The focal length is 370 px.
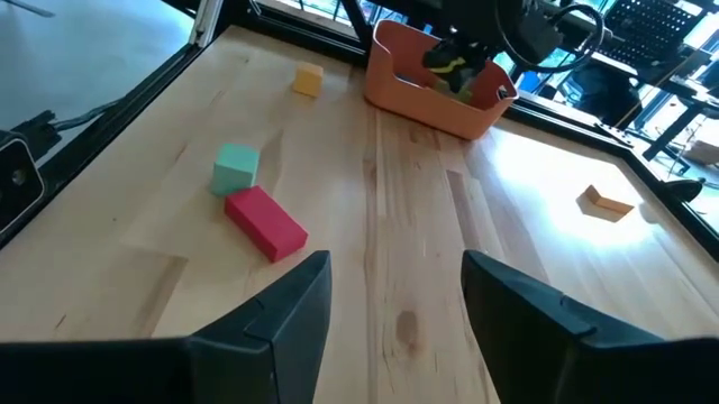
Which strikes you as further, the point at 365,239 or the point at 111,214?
the point at 365,239

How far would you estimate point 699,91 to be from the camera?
2405 mm

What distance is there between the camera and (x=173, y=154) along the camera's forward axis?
12.00 inches

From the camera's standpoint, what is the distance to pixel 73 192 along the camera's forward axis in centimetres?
24.6

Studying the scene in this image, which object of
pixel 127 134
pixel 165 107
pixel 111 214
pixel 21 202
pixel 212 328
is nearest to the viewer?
pixel 212 328

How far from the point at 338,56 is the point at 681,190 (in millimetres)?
598

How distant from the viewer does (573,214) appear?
18.22 inches

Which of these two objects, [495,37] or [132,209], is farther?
[495,37]

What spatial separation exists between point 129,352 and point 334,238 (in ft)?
0.860

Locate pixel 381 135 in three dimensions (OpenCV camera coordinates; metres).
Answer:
(0.018, -0.082, 0.444)

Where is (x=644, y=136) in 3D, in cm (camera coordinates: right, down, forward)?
(258.5, -61.5, 336.7)

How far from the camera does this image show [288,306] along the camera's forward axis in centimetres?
7.0

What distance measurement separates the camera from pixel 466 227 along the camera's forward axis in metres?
0.367

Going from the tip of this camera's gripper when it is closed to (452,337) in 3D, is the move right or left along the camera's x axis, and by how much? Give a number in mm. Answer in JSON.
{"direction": "right", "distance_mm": 52}

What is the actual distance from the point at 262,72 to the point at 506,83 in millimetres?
340

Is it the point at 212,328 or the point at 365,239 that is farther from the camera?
the point at 365,239

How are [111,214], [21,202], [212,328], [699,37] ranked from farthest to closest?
[699,37], [111,214], [21,202], [212,328]

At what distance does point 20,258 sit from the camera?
205mm

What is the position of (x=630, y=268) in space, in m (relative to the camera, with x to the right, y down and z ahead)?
(0.303, 0.076, 0.415)

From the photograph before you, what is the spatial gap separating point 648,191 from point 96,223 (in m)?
0.754

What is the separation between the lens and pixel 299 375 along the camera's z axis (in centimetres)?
7.3

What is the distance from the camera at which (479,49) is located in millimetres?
412

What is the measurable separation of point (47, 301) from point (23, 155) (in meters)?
0.083

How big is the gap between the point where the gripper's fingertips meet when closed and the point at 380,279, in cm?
17.7

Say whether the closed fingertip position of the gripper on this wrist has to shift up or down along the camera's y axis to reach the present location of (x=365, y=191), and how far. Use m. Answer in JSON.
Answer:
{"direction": "up", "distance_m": 0.029}

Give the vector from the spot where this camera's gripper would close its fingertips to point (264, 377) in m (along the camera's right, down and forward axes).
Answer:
(-0.026, 0.009, -0.053)

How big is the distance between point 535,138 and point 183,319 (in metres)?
0.585
